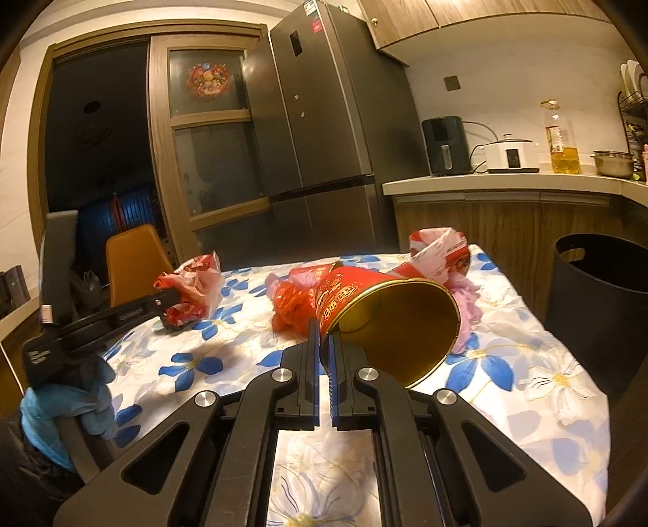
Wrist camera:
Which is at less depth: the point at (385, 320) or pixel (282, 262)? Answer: point at (385, 320)
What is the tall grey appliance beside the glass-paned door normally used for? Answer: Keeping food cold
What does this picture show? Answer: In a kitchen, black gripper jaws reach over a table with a flowered cloth towards an open red container lying on its side, with crumpled plastic bags around it.
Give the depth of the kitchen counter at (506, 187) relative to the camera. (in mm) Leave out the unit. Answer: 631
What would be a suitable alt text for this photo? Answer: A wide-angle view of a gripper at a kitchen table holding a tipped-over red container and plastic bags.
